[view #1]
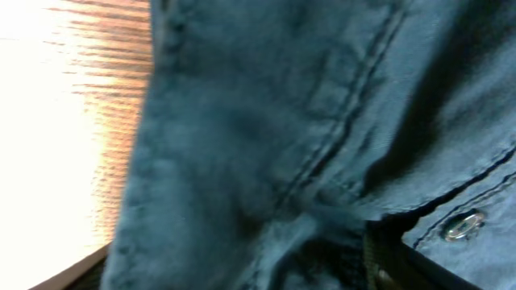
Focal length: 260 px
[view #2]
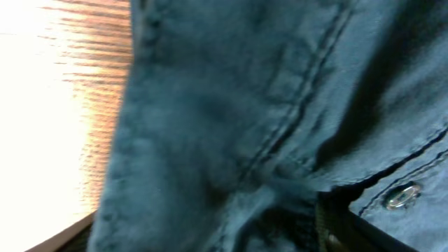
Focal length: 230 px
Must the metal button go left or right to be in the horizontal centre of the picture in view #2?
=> Left.
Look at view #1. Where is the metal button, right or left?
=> Right.
